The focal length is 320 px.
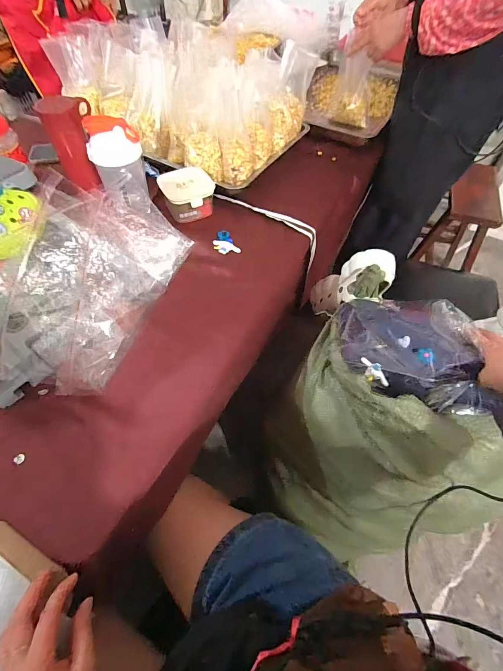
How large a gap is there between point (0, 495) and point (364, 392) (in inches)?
21.11

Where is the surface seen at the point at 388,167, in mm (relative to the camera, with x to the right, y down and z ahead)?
(422, -516, 962)

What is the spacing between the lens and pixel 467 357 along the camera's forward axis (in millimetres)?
495

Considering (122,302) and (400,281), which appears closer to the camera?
(122,302)

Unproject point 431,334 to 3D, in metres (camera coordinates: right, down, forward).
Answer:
(0.309, -0.001, 0.541)

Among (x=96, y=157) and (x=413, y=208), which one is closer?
(x=96, y=157)

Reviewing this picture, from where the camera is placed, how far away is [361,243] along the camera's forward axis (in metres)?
1.13

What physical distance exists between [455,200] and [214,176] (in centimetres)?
90.4

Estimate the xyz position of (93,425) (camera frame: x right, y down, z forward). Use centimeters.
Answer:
(-23.3, 13.3, 47.2)

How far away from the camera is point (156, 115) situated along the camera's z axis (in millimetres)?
795

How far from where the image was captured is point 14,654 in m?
0.32

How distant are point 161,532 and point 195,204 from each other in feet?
2.06

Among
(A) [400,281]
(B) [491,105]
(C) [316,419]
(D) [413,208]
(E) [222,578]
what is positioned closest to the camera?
(E) [222,578]

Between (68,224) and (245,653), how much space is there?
606mm

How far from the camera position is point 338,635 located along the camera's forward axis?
402mm

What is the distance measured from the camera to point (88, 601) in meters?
0.38

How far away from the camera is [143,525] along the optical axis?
0.48 m

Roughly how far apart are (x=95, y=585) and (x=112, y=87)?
1.06 metres

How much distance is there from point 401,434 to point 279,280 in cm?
35.7

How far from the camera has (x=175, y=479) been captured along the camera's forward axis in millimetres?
548

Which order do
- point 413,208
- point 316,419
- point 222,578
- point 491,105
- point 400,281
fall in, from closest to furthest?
point 222,578, point 316,419, point 491,105, point 413,208, point 400,281

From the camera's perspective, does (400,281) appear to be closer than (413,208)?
No

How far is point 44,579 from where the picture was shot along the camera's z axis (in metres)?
0.37
